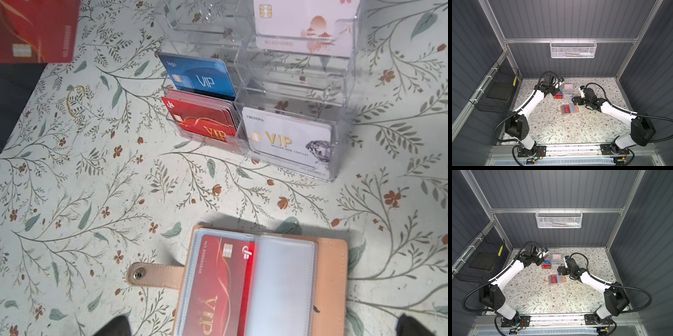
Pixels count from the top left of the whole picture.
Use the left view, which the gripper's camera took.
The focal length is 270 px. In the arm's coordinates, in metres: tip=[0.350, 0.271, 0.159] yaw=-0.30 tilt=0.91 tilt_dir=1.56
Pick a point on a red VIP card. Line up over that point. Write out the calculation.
Red VIP card: at (7, 3)
Where the gripper would land: (321, 311)
Offset right in the image ~ -0.108 m
Offset up in the image ~ 0.134 m
Image right, in the arm's axes = (cos(yaw), sin(yaw)) = (cos(-0.30), sin(-0.30)) = (0.955, -0.296)
Image up, in the arm's axes = (-sin(yaw), cos(yaw)) = (0.296, 0.955)
Move = offset right * image right + offset up * image up = -0.108 * (0.955, -0.296) + 0.134 * (0.296, 0.955) = (-0.063, 0.160) m
New position = tip + move = (0.350, 0.271) + (-0.063, 0.160) = (0.287, 0.431) m
Distance to move = sqrt((-0.063)**2 + 0.160**2) = 0.172 m
Already lined up (within 0.02 m)? 0.172 >= 0.02, so no
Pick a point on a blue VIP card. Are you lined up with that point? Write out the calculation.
Blue VIP card: at (200, 80)
Where the gripper would land: (321, 311)
Offset right in the image ~ -0.097 m
Offset up in the image ~ 0.203 m
Image right, in the arm's axes = (cos(yaw), sin(yaw)) = (cos(-0.30), sin(-0.30)) = (0.955, -0.296)
Image up, in the arm's axes = (-sin(yaw), cos(yaw)) = (0.296, 0.955)
Move = offset right * image right + offset up * image up = -0.097 * (0.955, -0.296) + 0.203 * (0.296, 0.955) = (-0.033, 0.223) m
New position = tip + move = (0.350, 0.271) + (-0.033, 0.223) = (0.317, 0.494) m
Distance to move = sqrt((-0.033)**2 + 0.223**2) = 0.225 m
Lined up (within 0.02 m)? 0.225 >= 0.02, so no
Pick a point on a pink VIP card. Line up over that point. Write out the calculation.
Pink VIP card: at (305, 7)
Where the gripper would land: (321, 311)
Offset right in the image ~ 0.021 m, ignoring height (the point only appears left of the landing spot because of the viewpoint)
Offset up in the image ~ 0.197 m
Image right, in the arm's axes = (cos(yaw), sin(yaw)) = (cos(-0.30), sin(-0.30)) = (0.955, -0.296)
Image up, in the arm's axes = (-sin(yaw), cos(yaw)) = (0.296, 0.955)
Move = offset right * image right + offset up * image up = 0.021 * (0.955, -0.296) + 0.197 * (0.296, 0.955) = (0.078, 0.182) m
New position = tip + move = (0.350, 0.271) + (0.078, 0.182) = (0.428, 0.453) m
Distance to move = sqrt(0.078**2 + 0.182**2) = 0.198 m
Already lined up (within 0.02 m)? 0.198 >= 0.02, so no
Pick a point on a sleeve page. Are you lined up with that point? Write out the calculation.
Sleeve page: at (281, 305)
Where the gripper would land: (321, 311)
Offset right in the image ~ -0.030 m
Offset up in the image ~ 0.004 m
Image right, in the arm's axes = (cos(yaw), sin(yaw)) = (cos(-0.30), sin(-0.30)) = (0.955, -0.296)
Image up, in the arm's axes = (-sin(yaw), cos(yaw)) = (0.296, 0.955)
Move = offset right * image right + offset up * image up = -0.030 * (0.955, -0.296) + 0.004 * (0.296, 0.955) = (-0.027, 0.013) m
New position = tip + move = (0.350, 0.271) + (-0.027, 0.013) = (0.323, 0.284) m
Distance to move = sqrt((-0.027)**2 + 0.013**2) = 0.030 m
Lined up (within 0.02 m)? 0.030 >= 0.02, so no
